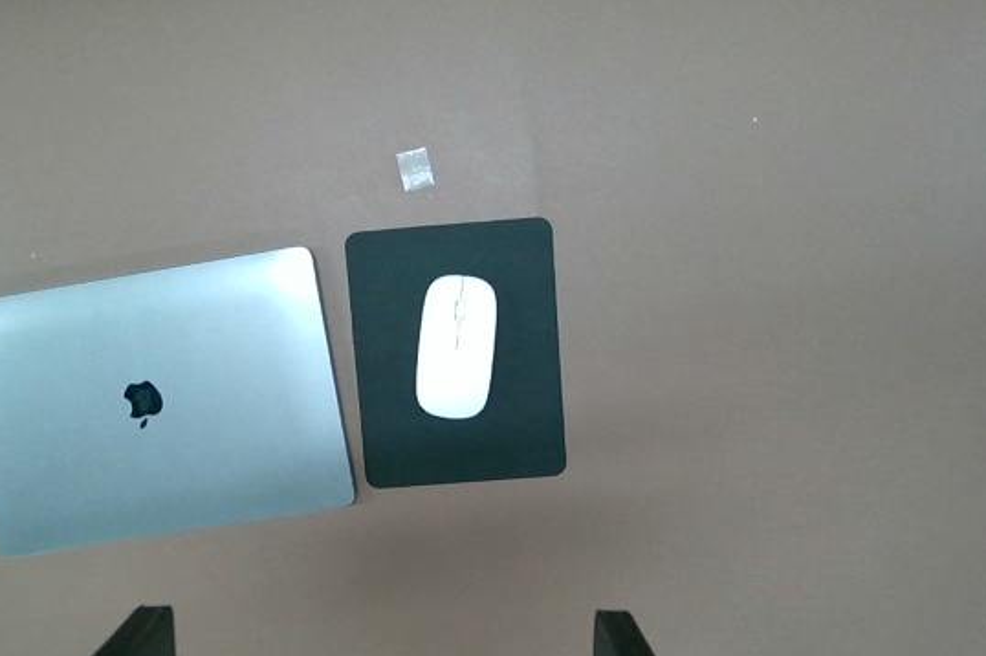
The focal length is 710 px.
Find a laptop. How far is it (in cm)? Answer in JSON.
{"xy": [154, 404], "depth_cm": 56.6}
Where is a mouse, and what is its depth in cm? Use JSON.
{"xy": [459, 312], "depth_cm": 56.0}
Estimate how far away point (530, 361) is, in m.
0.567
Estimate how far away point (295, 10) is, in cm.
54.4
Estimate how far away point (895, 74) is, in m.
0.540
